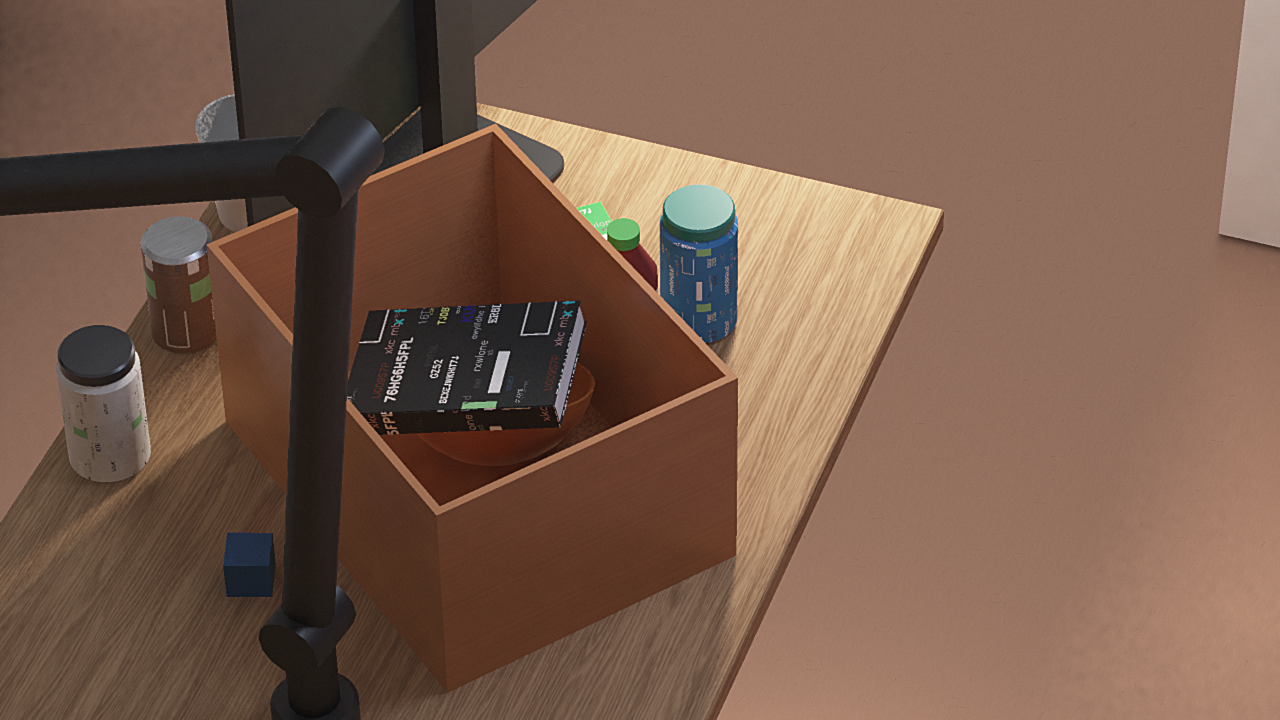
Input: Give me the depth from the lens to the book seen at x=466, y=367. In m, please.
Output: 3.71 meters
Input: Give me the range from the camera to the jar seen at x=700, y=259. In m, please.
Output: 3.87 meters
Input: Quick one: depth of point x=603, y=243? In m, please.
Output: 3.73 meters
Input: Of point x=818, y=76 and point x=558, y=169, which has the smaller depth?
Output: point x=558, y=169
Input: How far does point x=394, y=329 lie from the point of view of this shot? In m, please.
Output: 3.77 meters
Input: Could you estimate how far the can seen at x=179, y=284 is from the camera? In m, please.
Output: 3.88 meters
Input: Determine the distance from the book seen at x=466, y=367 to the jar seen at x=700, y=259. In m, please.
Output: 0.28 meters
